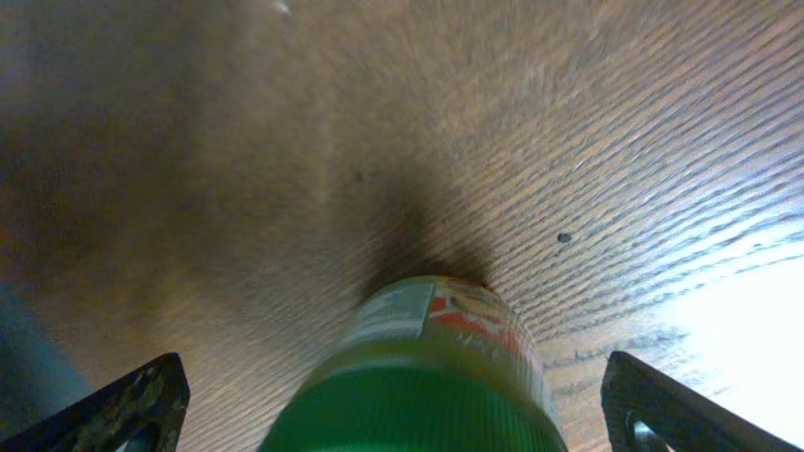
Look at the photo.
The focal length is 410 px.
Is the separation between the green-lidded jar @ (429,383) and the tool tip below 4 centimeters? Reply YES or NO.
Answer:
YES
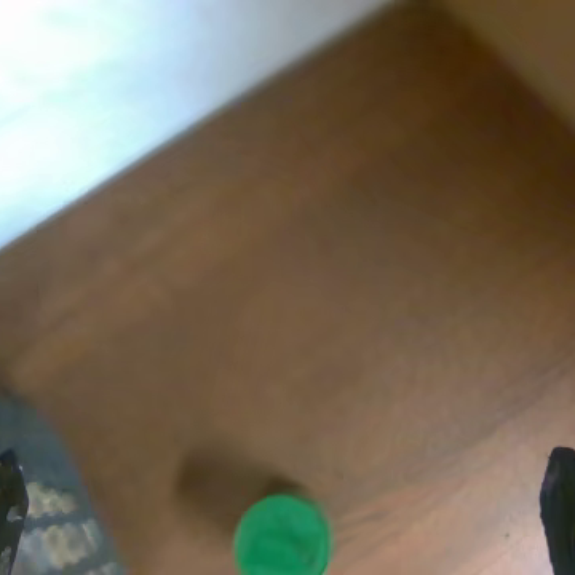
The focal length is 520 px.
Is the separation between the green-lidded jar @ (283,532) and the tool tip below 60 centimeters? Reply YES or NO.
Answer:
YES
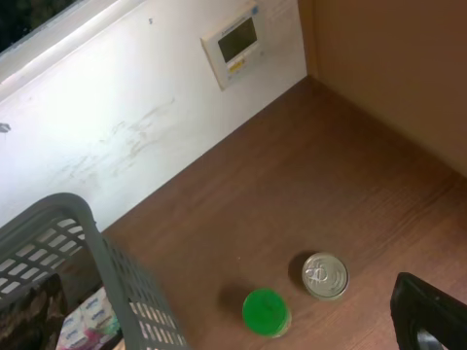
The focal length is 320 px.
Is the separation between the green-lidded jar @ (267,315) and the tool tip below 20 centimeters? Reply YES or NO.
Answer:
NO
